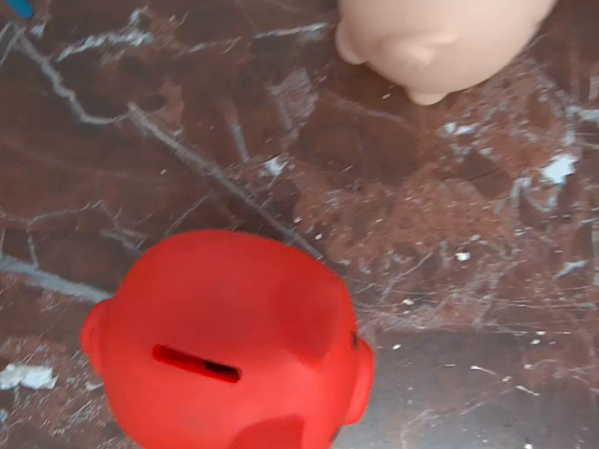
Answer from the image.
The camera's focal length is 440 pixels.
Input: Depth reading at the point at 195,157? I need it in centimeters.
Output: 25.9cm
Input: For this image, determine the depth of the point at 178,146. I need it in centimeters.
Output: 25.9cm
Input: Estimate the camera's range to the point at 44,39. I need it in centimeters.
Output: 25.6cm
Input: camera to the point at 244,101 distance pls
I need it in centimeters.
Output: 26.4cm
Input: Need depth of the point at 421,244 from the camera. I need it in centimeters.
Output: 26.8cm
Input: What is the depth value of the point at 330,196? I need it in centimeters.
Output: 26.5cm
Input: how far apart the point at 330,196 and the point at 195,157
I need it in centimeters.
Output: 8.2cm
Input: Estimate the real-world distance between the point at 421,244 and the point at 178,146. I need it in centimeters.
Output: 15.4cm
